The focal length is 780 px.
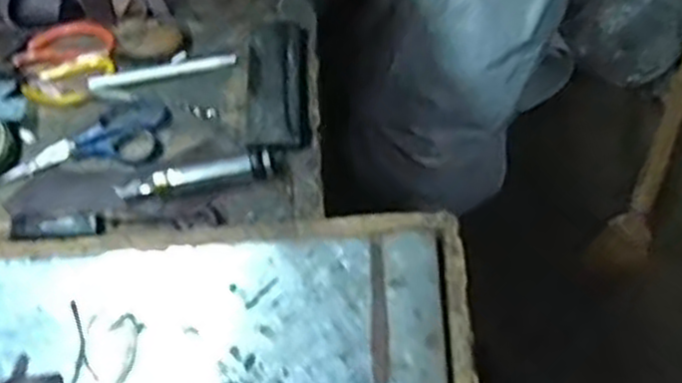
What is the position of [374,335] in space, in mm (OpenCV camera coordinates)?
(25, 108, 582)

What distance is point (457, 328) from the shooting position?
1.926ft

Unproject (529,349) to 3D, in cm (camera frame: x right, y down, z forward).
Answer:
(35.0, 29.3, 144.8)

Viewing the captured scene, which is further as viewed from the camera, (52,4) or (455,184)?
(455,184)

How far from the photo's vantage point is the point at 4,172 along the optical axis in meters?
0.725

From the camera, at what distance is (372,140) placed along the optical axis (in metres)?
1.391

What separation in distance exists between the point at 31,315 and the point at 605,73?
53.58 inches

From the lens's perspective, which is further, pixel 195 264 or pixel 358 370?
pixel 195 264

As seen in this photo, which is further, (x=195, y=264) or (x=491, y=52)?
(x=491, y=52)

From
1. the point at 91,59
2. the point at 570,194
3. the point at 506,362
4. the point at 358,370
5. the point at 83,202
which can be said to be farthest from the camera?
the point at 570,194

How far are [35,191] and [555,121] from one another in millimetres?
1271

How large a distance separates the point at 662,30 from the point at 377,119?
0.658 m

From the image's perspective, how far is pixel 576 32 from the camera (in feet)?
5.293

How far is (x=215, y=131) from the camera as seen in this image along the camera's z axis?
722mm

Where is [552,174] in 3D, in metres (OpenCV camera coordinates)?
(0.475, -0.039, 1.752)

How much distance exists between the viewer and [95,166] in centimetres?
71.4

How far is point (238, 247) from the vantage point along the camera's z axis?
24.82 inches

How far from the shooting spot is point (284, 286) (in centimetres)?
60.9

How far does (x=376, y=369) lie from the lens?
0.571 metres

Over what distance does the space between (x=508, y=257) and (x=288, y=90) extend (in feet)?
2.893

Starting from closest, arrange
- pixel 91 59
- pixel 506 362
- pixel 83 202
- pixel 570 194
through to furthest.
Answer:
pixel 83 202 < pixel 91 59 < pixel 506 362 < pixel 570 194

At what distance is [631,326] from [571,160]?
41.3 centimetres

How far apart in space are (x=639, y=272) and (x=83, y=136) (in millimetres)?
1169
